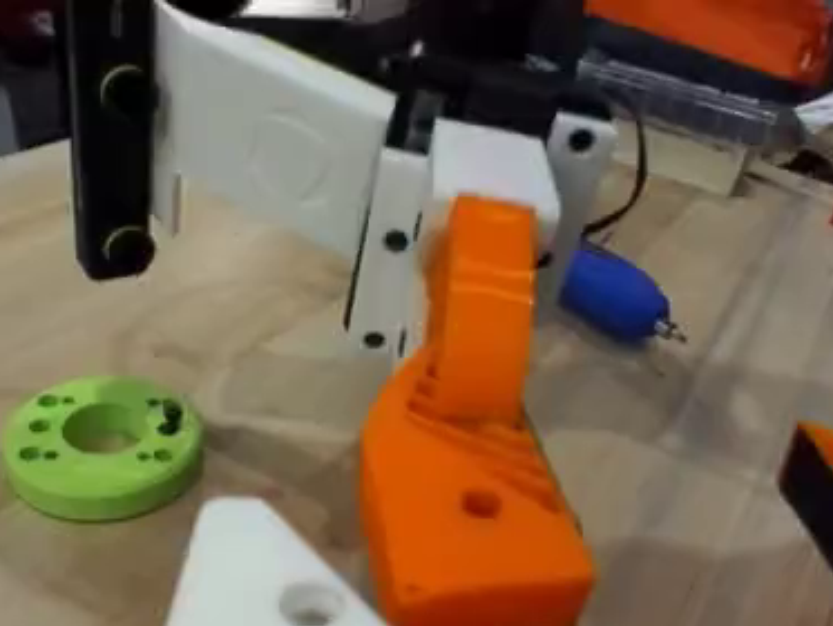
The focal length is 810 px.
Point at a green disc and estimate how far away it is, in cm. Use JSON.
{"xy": [106, 434], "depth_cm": 40.0}
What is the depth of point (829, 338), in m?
0.600
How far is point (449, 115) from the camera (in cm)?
25.7
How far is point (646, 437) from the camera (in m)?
0.472
